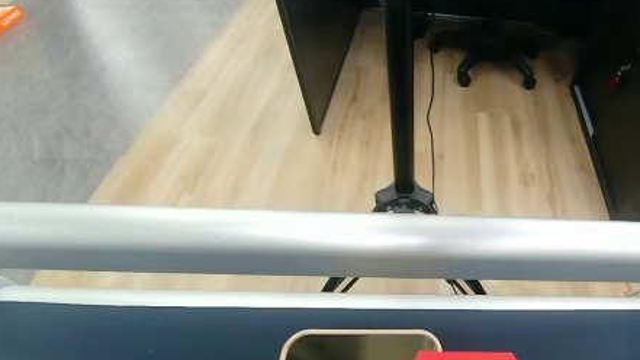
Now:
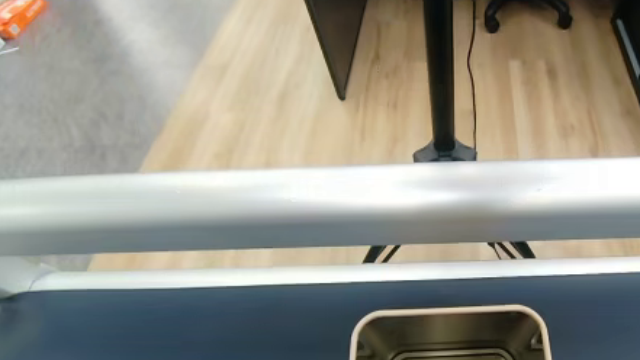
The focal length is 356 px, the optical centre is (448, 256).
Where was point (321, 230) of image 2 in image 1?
[266, 259]
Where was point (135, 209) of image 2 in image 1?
[101, 233]
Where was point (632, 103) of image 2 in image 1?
[586, 160]
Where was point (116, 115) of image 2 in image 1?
[81, 130]
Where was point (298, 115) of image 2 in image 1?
[271, 145]
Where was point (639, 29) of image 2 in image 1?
[593, 96]
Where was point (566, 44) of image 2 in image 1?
[530, 102]
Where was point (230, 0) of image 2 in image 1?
[214, 32]
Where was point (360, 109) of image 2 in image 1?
[334, 145]
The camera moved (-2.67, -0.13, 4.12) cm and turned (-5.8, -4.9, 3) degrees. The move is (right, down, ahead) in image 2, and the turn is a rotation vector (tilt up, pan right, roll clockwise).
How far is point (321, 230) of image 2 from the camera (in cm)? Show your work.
In image 1: (266, 259)
Lens distortion: small
Without the rotation = (266, 259) rotated by (5.8, 4.9, -3) degrees = (302, 232)
Disparity in x = 302 - 321 = -19 px
Pixels from centre = 302 - 448 = -146 px
Depth = (focal length * move right - pixels from centre * move ahead) / disparity = (356 * (-2.67) - (-146) * 4.12) / (-19) = (-950.52 - (-601.52)) / (-19) = -349 / (-19) = 18.4 cm
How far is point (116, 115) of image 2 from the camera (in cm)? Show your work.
In image 1: (81, 130)
Lens distortion: small
Without the rotation = (81, 130) rotated by (5.8, 4.9, -3) degrees = (120, 118)
Disparity in x = 120 - 116 = 4 px, too small to triangulate
Depth: about 155.1 cm
